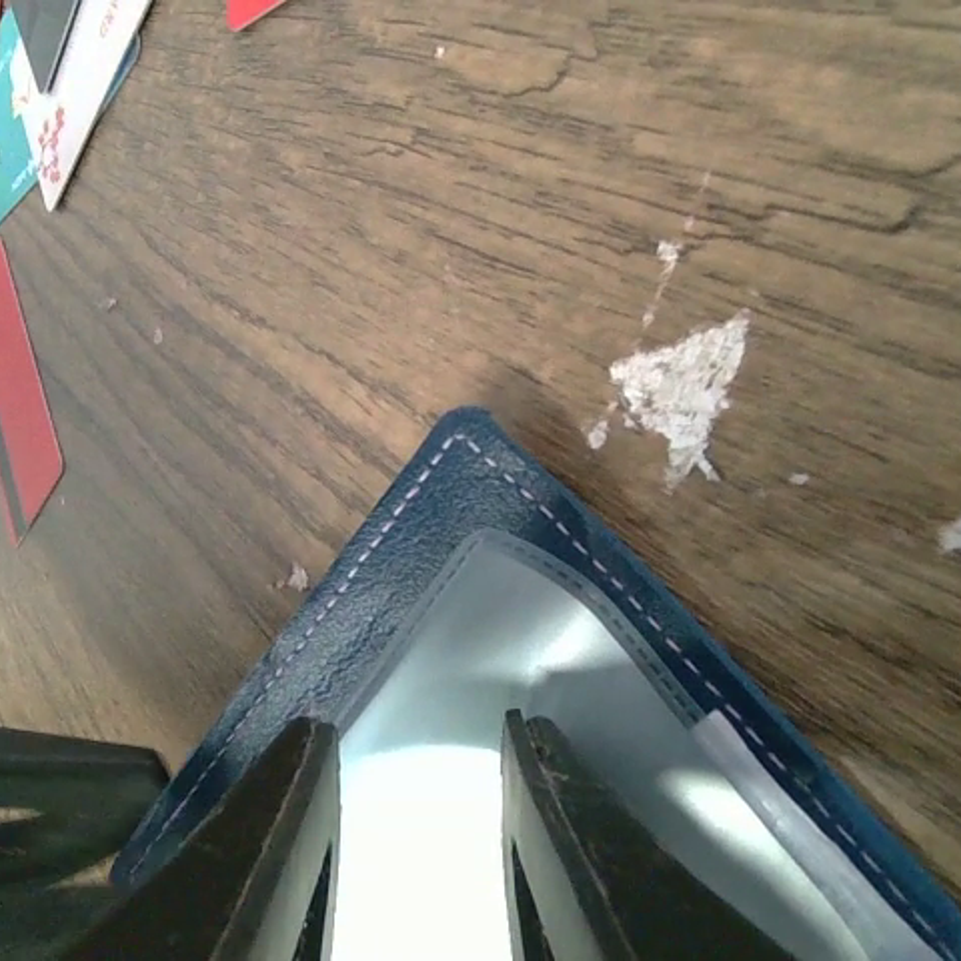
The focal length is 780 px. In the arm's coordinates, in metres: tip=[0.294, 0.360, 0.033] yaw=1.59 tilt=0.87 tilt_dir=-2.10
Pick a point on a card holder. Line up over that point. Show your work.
Card holder: pixel (483, 595)
Spot straight below the gripper: (468, 744)
Offset right in the image ~ 0.002 m
Offset up in the image ~ 0.020 m
Image right, in the arm's axes = (cos(yaw), sin(yaw)) = (cos(1.59), sin(1.59)) = (-0.019, 1.000)
Image up, in the arm's axes = (-sin(yaw), cos(yaw)) = (-1.000, -0.019)
Move = offset right * image right + offset up * image up = 0.002 * (-0.019, 1.000) + 0.020 * (-1.000, -0.019) = (-0.020, 0.002) m
New position = tip + move = (0.294, 0.360) + (-0.020, 0.002) = (0.274, 0.362) m
Length of the move = sqrt((-0.020)**2 + 0.002**2) = 0.02010 m
Lined up before the move (within 0.02 m)? 0.02010 >= 0.02, so no
